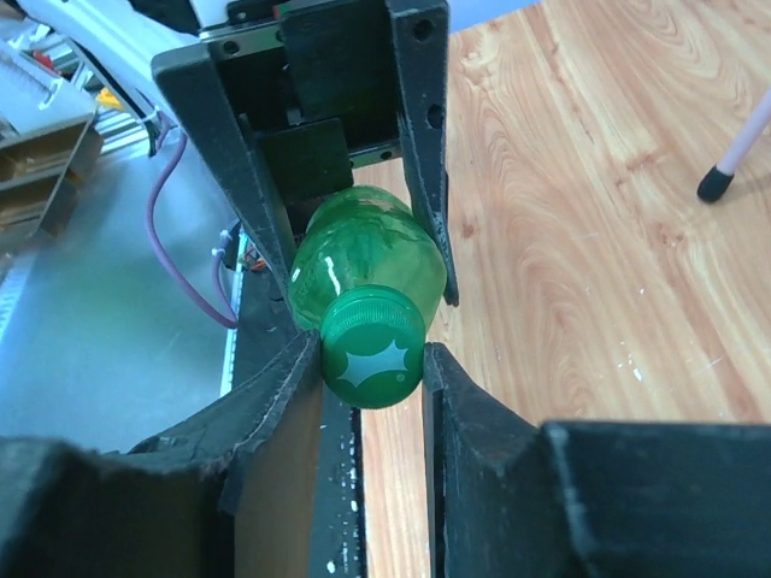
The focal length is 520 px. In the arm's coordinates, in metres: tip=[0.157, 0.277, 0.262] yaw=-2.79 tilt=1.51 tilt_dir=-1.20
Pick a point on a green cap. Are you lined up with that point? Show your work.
Green cap: at (372, 324)
Spot straight below the gripper: (374, 348)
Offset right in the image ≈ 0.005 m
Offset up in the image ≈ -0.002 m
Image right, in the arm's axes = (cos(yaw), sin(yaw)) = (cos(-2.79), sin(-2.79)) = (-0.939, -0.344)
Image up, in the arm's axes = (-sin(yaw), cos(yaw)) = (0.344, -0.939)
Move = offset right × image right + offset up × image up = 0.005 × (-0.939, -0.344) + (-0.002) × (0.344, -0.939) = (-0.005, 0.000) m
Goal = tip + move = (0.157, 0.277) + (-0.005, 0.000) = (0.152, 0.277) m
Length of the move = √((-0.005)² + 0.000²) = 0.005 m
Lined up (within 0.02 m)? 0.005 < 0.02, so yes
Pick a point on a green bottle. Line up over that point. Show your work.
Green bottle: at (369, 267)
Spot straight below the gripper: (374, 348)
Offset right in the image ≈ -0.004 m
Offset up in the image ≈ 0.033 m
Image right, in the arm's axes = (cos(yaw), sin(yaw)) = (cos(-2.79), sin(-2.79)) = (-0.939, -0.344)
Image up, in the arm's axes = (-sin(yaw), cos(yaw)) = (0.344, -0.939)
Move = offset right × image right + offset up × image up = -0.004 × (-0.939, -0.344) + 0.033 × (0.344, -0.939) = (0.015, -0.030) m
Goal = tip + move = (0.157, 0.277) + (0.015, -0.030) = (0.172, 0.247) m
Length of the move = √(0.015² + (-0.030)²) = 0.034 m
Lined up before the move (within 0.02 m)? 0.034 ≥ 0.02, so no
